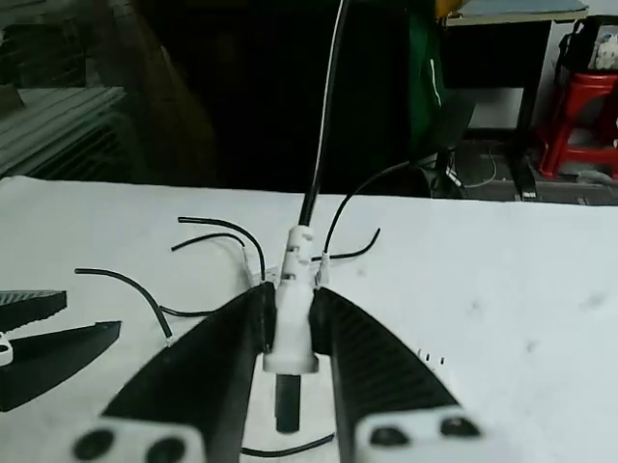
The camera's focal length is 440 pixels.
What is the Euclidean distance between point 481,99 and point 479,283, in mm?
around 1321 mm
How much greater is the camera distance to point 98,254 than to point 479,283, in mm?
around 124 mm
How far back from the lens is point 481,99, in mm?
around 1556 mm
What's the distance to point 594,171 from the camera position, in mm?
around 1311 mm
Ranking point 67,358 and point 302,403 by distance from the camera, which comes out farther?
point 302,403
